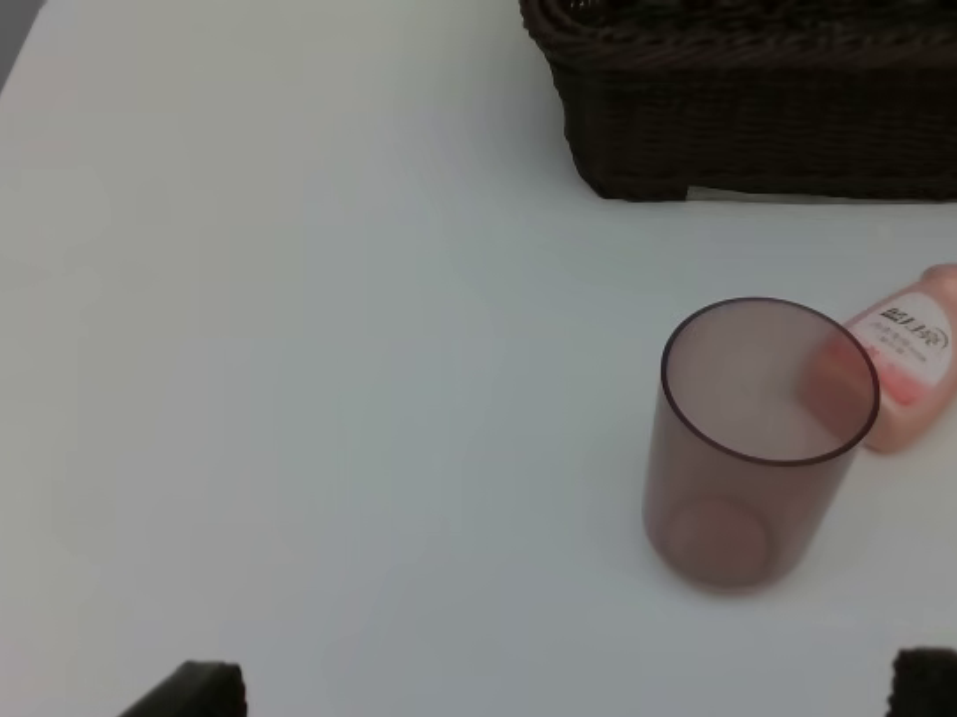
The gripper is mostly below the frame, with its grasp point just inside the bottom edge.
The left/right displacement of the cup relative to the tool tip is 77 mm right.
For the fingertips to be even with the cup, the arm must advance 249 mm.
